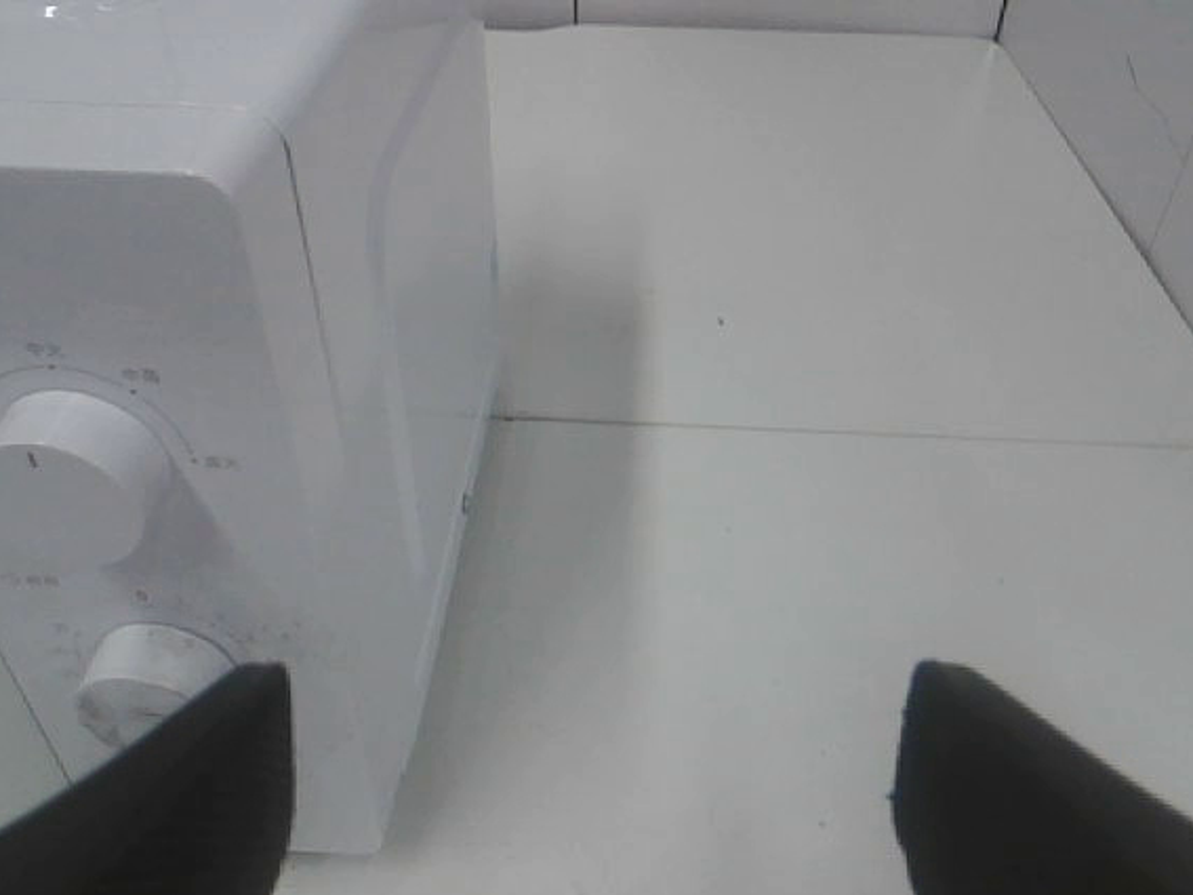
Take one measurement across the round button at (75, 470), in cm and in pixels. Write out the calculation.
Real span ≈ 4.0 cm
Endpoints: (23, 555), (115, 407)
Apparent span = √((115 − 23)² + (555 − 407)²) = 174 px
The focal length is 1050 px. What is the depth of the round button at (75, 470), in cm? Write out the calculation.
Distance from the camera = focal length × real span ÷ apparent span = 1050 × 4.0 ÷ 174 = 24.1 cm
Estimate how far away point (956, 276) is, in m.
0.665
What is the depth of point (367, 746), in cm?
31.5
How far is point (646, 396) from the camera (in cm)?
56.6
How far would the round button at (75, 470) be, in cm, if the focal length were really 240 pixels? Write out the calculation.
Distance from the camera = focal length × real span ÷ apparent span = 240 × 4.0 ÷ 174 = 5.5 cm
